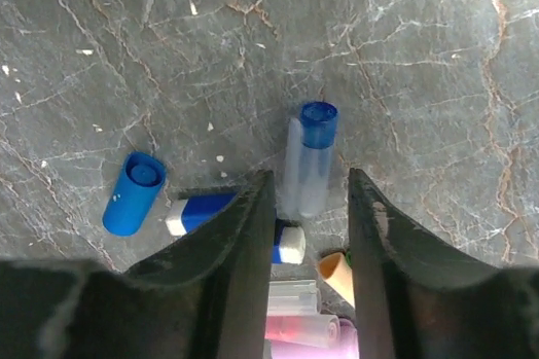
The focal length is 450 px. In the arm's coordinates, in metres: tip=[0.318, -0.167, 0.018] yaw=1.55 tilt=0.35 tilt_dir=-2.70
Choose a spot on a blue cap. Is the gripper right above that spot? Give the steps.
Blue cap: at (133, 193)
Where the gripper would land: (313, 166)
Gap right in the picture ≈ -0.062 m
Gap up in the picture ≈ -0.008 m
Picture right, in the arm's axes = (cos(yaw), sin(yaw)) = (cos(1.55), sin(1.55)) = (0.021, 1.000)
Picture up, in the arm's axes = (-sin(yaw), cos(yaw)) = (-1.000, 0.021)
Move = gap right × picture right + gap up × picture up = -0.062 × (0.021, 1.000) + (-0.008) × (-1.000, 0.021) = (0.007, -0.062) m
Goal = tip + move = (0.318, -0.167) + (0.007, -0.062) = (0.325, -0.229) m
Distance to move = √(0.007² + (-0.062)²) = 0.062 m
Lined up (within 0.02 m)? 0.062 ≥ 0.02, so no
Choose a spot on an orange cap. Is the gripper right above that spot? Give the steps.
Orange cap: at (336, 271)
Where the gripper would land: (313, 166)
Gap right in the picture ≈ 0.010 m
Gap up in the picture ≈ -0.045 m
Picture right, in the arm's axes = (cos(yaw), sin(yaw)) = (cos(1.55), sin(1.55)) = (0.021, 1.000)
Picture up, in the arm's axes = (-sin(yaw), cos(yaw)) = (-1.000, 0.021)
Move = gap right × picture right + gap up × picture up = 0.010 × (0.021, 1.000) + (-0.045) × (-1.000, 0.021) = (0.045, 0.009) m
Goal = tip + move = (0.318, -0.167) + (0.045, 0.009) = (0.363, -0.158) m
Distance to move = √(0.045² + 0.009²) = 0.046 m
Lined up (within 0.02 m)? 0.046 ≥ 0.02, so no
